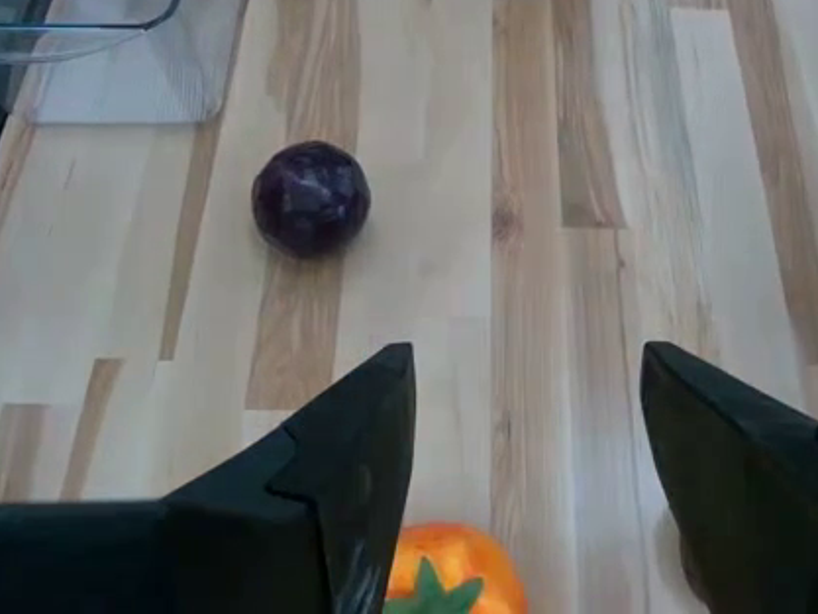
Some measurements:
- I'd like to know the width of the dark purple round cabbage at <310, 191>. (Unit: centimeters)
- Approx. 6.3 centimeters
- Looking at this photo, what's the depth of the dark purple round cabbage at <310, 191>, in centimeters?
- Approx. 33.8 centimeters
